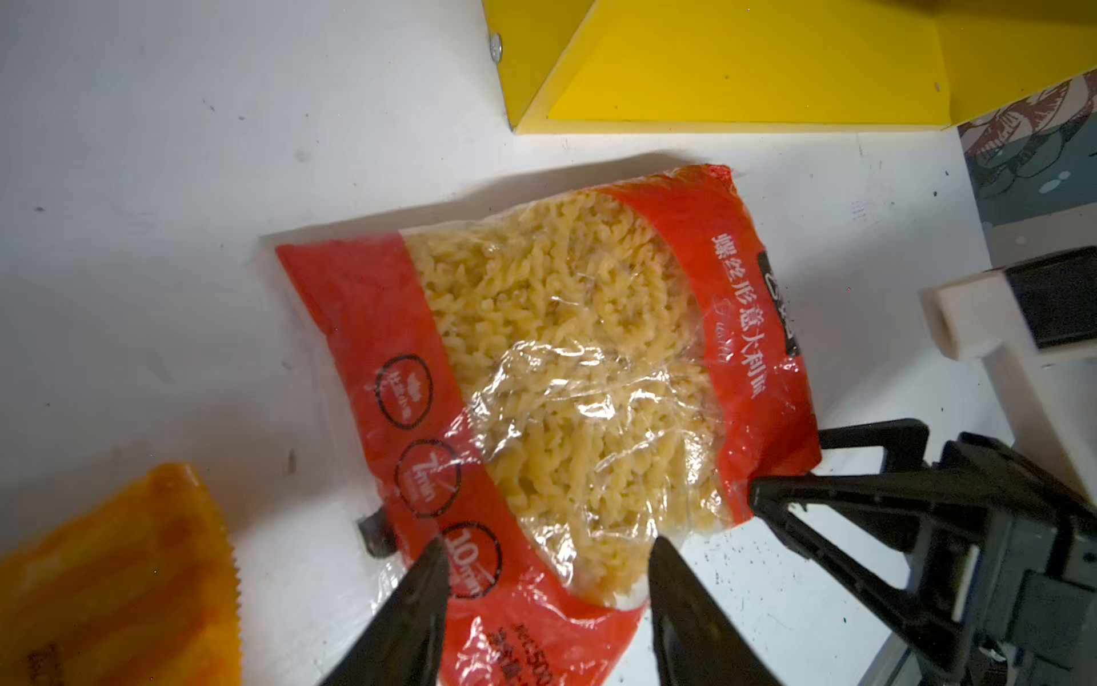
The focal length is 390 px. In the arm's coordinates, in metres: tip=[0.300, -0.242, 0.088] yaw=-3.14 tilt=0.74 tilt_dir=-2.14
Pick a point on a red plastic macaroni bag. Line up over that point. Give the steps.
Red plastic macaroni bag: pixel (569, 363)
Going straight down, the gripper lands at: (498, 520)
Gap right in the picture ≈ 0.025 m
Gap up in the picture ≈ 0.047 m
Picture right, in the arm's axes = (cos(yaw), sin(yaw)) = (cos(-3.14), sin(-3.14)) = (-1.000, -0.002)
Picture up, in the arm's axes = (-sin(yaw), cos(yaw)) = (0.002, -1.000)
Move = gap right × picture right + gap up × picture up = 0.025 × (-1.000, -0.002) + 0.047 × (0.002, -1.000) = (-0.025, -0.047) m
Goal = tip + move = (0.300, -0.242) + (-0.025, -0.047) = (0.275, -0.289) m
Length of the move = √((-0.025)² + (-0.047)²) = 0.053 m
Lined up to begin with (within 0.02 m)? 0.053 ≥ 0.02, so no
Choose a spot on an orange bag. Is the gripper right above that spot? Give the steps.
Orange bag: pixel (120, 591)
Going straight down, the gripper lands at: (498, 520)
Gap right in the picture ≈ -0.093 m
Gap up in the picture ≈ -0.009 m
Picture right, in the arm's axes = (cos(yaw), sin(yaw)) = (cos(-3.14), sin(-3.14)) = (-1.000, -0.002)
Picture up, in the arm's axes = (-sin(yaw), cos(yaw)) = (0.002, -1.000)
Move = gap right × picture right + gap up × picture up = -0.093 × (-1.000, -0.002) + (-0.009) × (0.002, -1.000) = (0.093, 0.009) m
Goal = tip + move = (0.300, -0.242) + (0.093, 0.009) = (0.393, -0.233) m
Length of the move = √(0.093² + 0.009²) = 0.093 m
Lined up (within 0.02 m)? 0.093 ≥ 0.02, so no
